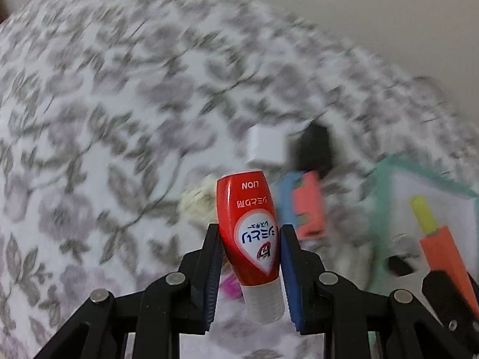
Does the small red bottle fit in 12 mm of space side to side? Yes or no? no
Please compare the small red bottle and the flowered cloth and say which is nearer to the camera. the small red bottle
